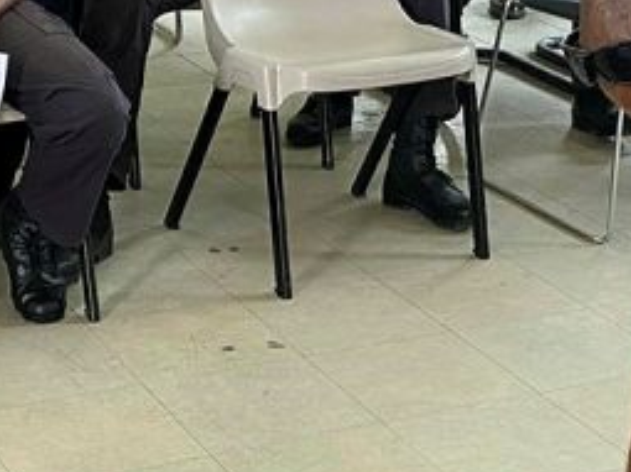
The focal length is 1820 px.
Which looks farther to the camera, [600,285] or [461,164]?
[461,164]

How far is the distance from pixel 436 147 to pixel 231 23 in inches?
30.6

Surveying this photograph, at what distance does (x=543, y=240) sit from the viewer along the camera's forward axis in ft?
12.0

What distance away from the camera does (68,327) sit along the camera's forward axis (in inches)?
127

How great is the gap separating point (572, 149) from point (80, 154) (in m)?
1.50

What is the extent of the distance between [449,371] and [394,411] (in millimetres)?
193

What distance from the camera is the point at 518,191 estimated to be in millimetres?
3972

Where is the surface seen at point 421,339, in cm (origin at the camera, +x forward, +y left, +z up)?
(317, -19, -18)

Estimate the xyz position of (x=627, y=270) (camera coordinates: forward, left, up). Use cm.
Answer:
(349, -60, -7)

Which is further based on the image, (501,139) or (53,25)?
(501,139)

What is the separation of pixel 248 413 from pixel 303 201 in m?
1.08

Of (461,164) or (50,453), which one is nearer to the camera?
(50,453)

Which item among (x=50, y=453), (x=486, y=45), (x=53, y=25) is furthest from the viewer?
(x=486, y=45)

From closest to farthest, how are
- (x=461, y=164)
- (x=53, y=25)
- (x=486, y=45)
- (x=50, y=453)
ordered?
(x=50, y=453) < (x=53, y=25) < (x=461, y=164) < (x=486, y=45)

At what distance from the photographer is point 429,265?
3529mm

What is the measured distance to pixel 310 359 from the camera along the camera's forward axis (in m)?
3.08

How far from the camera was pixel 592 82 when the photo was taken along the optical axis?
5.61 ft

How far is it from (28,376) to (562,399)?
2.89ft

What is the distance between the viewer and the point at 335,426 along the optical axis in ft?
9.25

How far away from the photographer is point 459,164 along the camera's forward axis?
163 inches

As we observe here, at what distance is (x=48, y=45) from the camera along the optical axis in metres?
3.18

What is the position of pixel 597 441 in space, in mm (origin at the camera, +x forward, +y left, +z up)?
(2758, -431, -313)

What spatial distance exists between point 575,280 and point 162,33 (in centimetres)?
217
